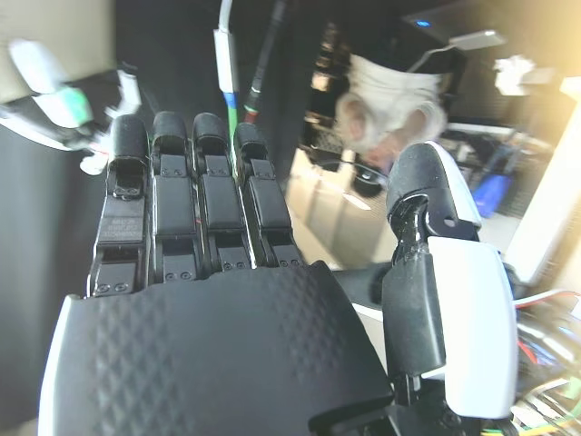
Input: Find the distance between the spot at (513,92) and the camera.
Output: 0.91 metres
Input: Say the depth of the spot at (345,122).
Output: 1.37 metres
Input: What's the distance to the spot at (522,169) from the camera position?
Output: 1.41 metres
Input: Tell me the distance from the viewpoint to the spot at (22,205).
Output: 0.50 metres
Input: Which is more close to camera, the spot at (290,52) or the spot at (521,205)?
Output: The spot at (290,52)
Input: Depth estimate for the spot at (402,143), please.
Output: 1.27 metres
Input: Distance between the spot at (290,52) and the spot at (513,92) please
Output: 0.74 metres
Input: Distance from the spot at (521,205) to the spot at (22,205)?
Output: 1.96 metres
